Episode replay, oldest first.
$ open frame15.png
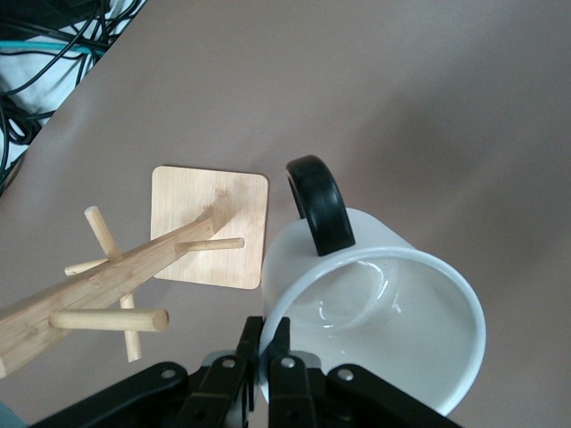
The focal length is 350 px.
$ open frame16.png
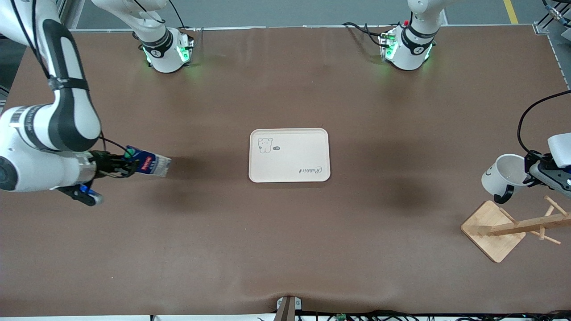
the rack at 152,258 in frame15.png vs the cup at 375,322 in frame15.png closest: the cup
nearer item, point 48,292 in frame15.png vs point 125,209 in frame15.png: point 48,292 in frame15.png
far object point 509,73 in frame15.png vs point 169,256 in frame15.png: point 509,73 in frame15.png
